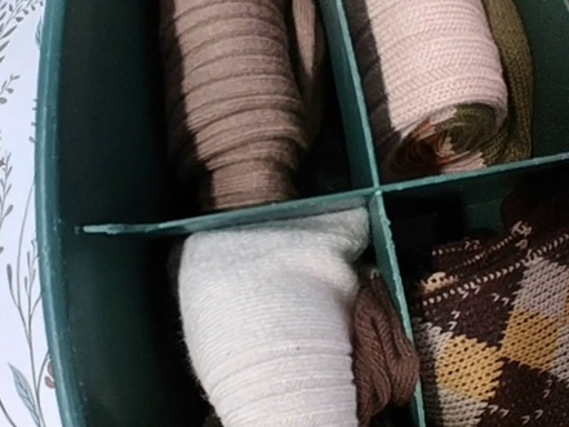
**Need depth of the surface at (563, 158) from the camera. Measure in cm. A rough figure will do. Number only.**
8

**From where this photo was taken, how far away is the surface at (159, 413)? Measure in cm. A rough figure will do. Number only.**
9

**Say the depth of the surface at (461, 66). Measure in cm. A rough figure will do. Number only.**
9

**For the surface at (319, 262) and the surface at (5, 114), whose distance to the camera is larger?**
surface at (5, 114)

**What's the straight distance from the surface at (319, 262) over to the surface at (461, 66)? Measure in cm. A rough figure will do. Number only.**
5

